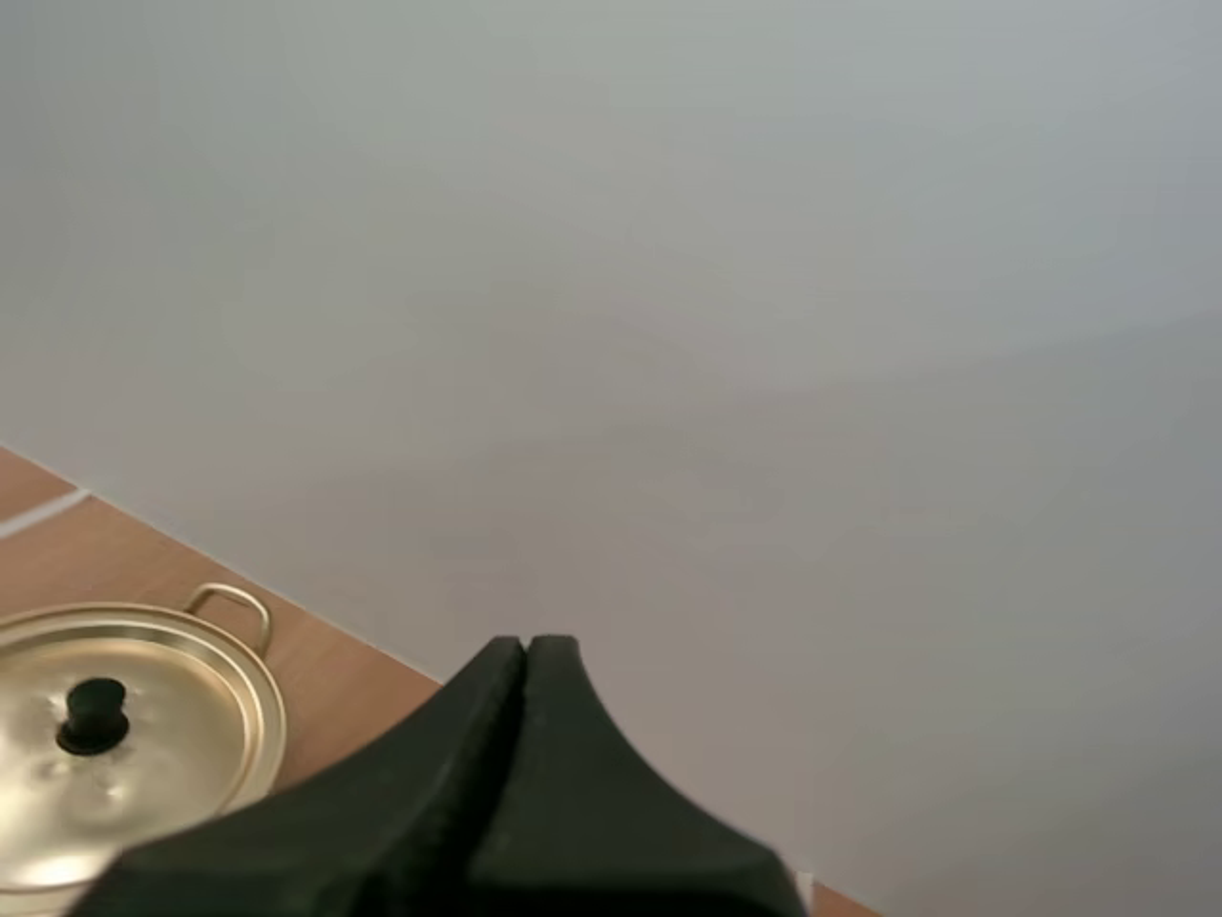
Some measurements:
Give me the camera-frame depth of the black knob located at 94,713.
326 millimetres
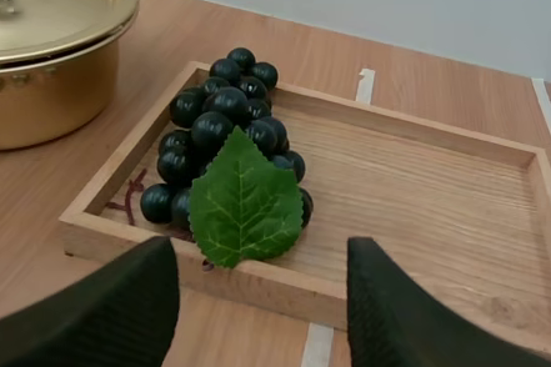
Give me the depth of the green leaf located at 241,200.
221 millimetres
